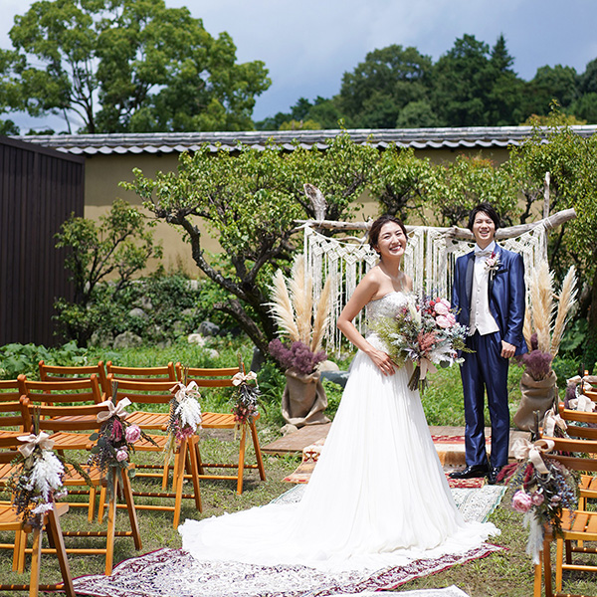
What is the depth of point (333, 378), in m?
8.742
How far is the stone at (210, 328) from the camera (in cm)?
1232.0
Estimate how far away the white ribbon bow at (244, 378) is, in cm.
549.6
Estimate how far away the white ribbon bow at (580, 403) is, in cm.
433.6
